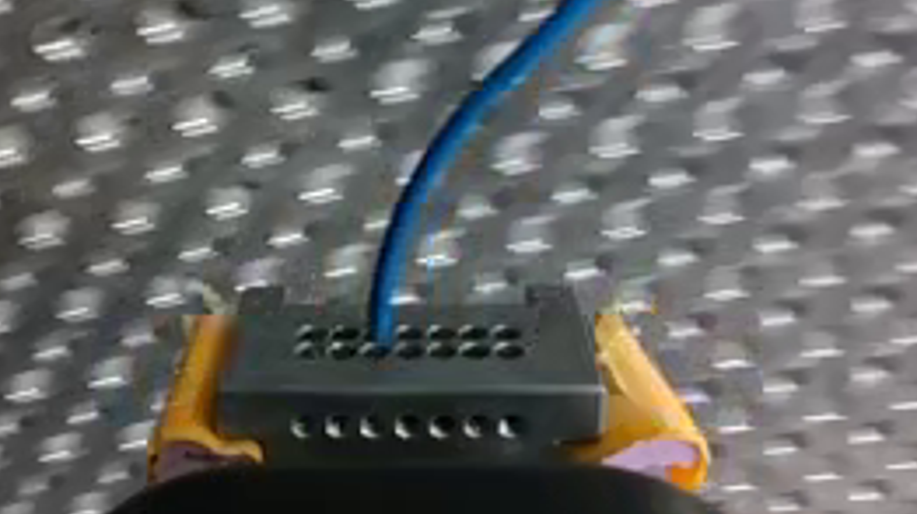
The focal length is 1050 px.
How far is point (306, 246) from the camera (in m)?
0.224
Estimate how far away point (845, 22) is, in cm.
19.8
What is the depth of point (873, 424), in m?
0.251
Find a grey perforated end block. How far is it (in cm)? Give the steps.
Pixel: (481, 393)
Endpoints: (221, 378), (596, 373)
Apparent size = √((596 − 221)² + (378 − 373)²) = 375 px
True size ≈ 3.9 cm
Distance = focal length × true size / apparent size = 1050 × 3.9 / 375 = 10.9 cm
